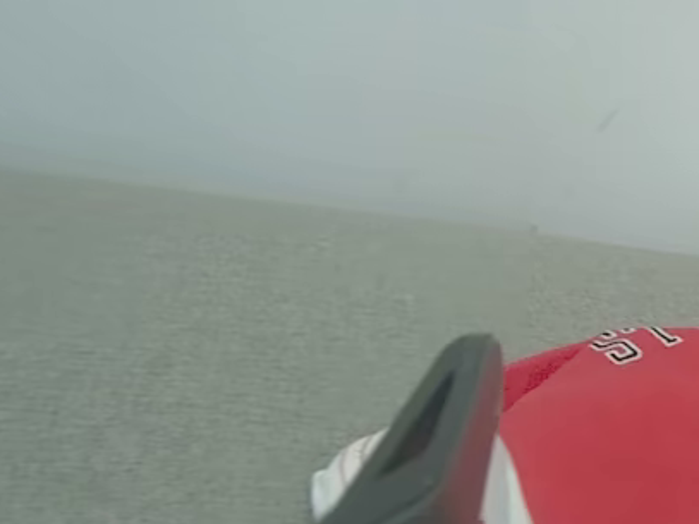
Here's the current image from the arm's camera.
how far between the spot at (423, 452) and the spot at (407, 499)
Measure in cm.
0.8 cm
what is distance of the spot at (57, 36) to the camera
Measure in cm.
51.3 cm
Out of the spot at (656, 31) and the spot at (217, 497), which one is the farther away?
the spot at (656, 31)
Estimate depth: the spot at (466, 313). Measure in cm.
31.5 cm
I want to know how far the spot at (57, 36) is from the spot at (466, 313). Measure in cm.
30.4 cm
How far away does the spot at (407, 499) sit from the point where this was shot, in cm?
8.1 cm
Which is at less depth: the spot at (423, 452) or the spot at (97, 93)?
the spot at (423, 452)
